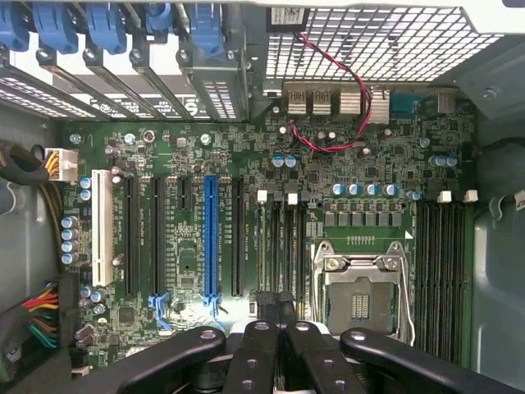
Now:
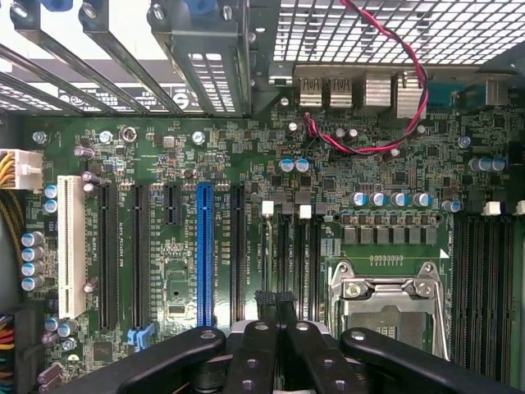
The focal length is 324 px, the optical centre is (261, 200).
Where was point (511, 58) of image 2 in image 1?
[451, 77]
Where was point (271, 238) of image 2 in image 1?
[265, 222]
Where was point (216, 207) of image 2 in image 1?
[220, 196]
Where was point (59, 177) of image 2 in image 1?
[93, 171]
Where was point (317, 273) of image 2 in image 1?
[303, 251]
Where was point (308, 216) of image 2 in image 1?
[295, 202]
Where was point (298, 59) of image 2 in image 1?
[286, 75]
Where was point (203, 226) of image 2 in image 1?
[209, 211]
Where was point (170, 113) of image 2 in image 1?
[182, 119]
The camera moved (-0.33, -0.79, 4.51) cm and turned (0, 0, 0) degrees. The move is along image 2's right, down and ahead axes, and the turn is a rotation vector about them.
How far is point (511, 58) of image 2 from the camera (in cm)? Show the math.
In image 1: (451, 77)
Lens distortion: small
With the camera's turn undone = (451, 77) rotated by (0, 0, 0) degrees = (451, 77)
Parallax in x = 451 - 511 = -60 px
Pixels from centre = 451 - 261 = 190 px
Depth = (focal length * move right - pixels from centre * move ahead) / parallax = (324 * (-0.33) - 190 * 4.51) / (-60) = (-106.92 - 856.9) / (-60) = -963.82 / (-60) = 16.1 cm
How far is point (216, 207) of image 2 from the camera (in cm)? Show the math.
In image 1: (220, 196)
Lens distortion: small
With the camera's turn undone = (220, 196) rotated by (0, 0, 0) degrees = (220, 196)
Parallax in y = 196 - 207 = -11 px
Pixels from centre = 196 - 200 = -4 px
Depth = (focal length * move down - pixels from centre * move ahead) / parallax = (324 * (-0.79) - (-4) * 4.51) / (-11) = (-255.96 - (-18.04)) / (-11) = -237.92 / (-11) = 21.6 cm
